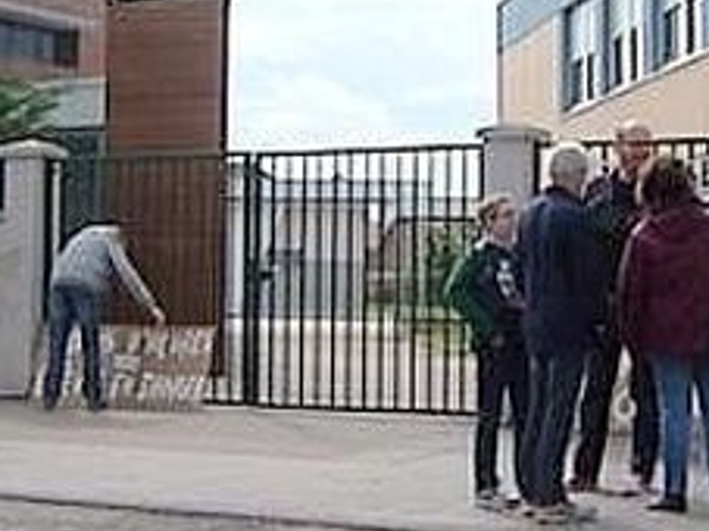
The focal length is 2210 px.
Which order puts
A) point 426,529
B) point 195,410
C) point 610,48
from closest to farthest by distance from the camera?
point 426,529
point 195,410
point 610,48

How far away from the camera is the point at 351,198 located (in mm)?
17655

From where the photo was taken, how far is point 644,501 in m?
12.3

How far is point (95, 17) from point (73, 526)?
146 feet

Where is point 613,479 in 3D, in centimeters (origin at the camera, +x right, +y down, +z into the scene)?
(156, 129, 1330)

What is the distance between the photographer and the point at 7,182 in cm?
1897

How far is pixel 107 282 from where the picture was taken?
1740cm

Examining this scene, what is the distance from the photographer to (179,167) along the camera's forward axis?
1892 centimetres

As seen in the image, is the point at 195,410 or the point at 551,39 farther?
the point at 551,39

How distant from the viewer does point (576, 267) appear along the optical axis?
11.3 meters

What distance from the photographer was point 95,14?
55.4 meters

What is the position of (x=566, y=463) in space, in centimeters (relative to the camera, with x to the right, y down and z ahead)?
(124, 116, 1289)

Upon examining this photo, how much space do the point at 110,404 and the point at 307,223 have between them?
7.14 feet

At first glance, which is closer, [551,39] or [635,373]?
[635,373]

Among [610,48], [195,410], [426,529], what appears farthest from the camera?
[610,48]

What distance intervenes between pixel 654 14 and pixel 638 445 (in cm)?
3535

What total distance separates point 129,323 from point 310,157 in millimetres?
2204

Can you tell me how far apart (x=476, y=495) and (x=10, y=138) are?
11961 millimetres

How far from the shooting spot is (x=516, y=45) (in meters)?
62.7

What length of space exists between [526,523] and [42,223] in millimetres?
8242

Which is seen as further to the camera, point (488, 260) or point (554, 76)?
point (554, 76)

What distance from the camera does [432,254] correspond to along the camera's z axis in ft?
56.3

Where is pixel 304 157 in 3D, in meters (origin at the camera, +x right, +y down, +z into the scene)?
(-0.40, -0.86, 17.68)
